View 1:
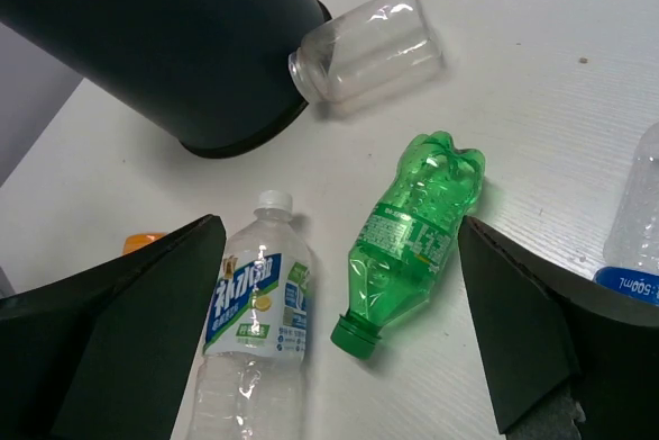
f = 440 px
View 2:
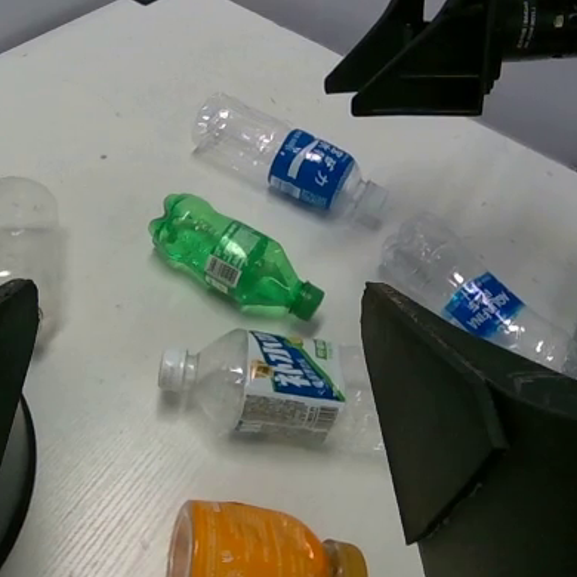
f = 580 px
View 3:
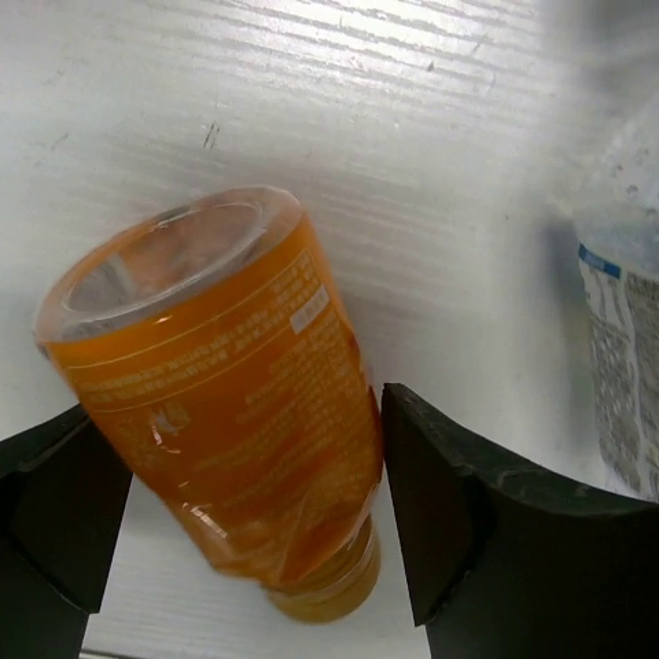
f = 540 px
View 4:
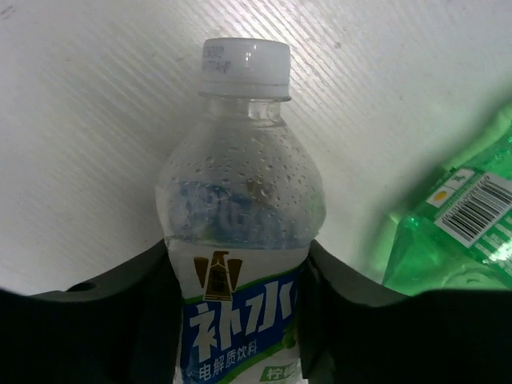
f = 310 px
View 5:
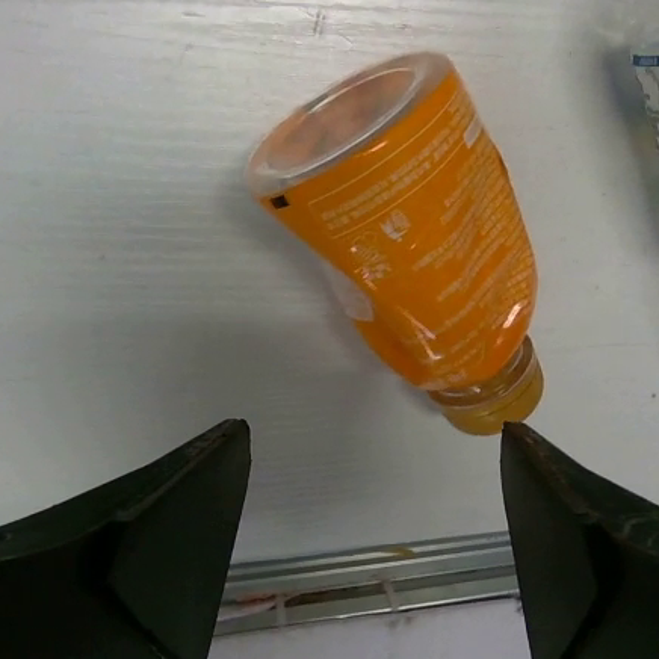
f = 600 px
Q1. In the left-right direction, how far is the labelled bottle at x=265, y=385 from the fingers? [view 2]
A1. 38 millimetres to the right, approximately.

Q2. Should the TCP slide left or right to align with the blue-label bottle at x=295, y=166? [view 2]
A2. right

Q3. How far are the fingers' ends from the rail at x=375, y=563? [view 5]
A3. approx 138 millimetres

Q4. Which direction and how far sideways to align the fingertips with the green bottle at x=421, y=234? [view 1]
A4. Just about 45 millimetres to the right.

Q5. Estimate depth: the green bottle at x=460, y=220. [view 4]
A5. Roughly 132 millimetres from the viewpoint.

